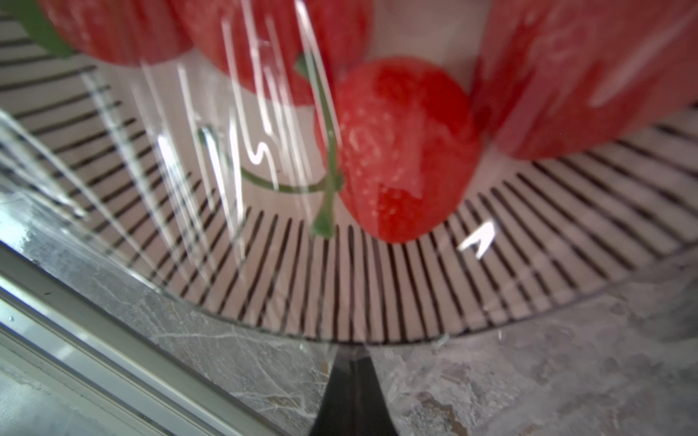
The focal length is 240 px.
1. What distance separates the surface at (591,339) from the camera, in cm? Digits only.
10.1
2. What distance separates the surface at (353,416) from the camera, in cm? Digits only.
6.3
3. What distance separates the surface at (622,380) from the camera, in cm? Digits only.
10.6
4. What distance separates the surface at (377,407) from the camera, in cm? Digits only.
6.5
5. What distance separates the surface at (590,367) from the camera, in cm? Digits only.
10.6
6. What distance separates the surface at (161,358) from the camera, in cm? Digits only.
15.0
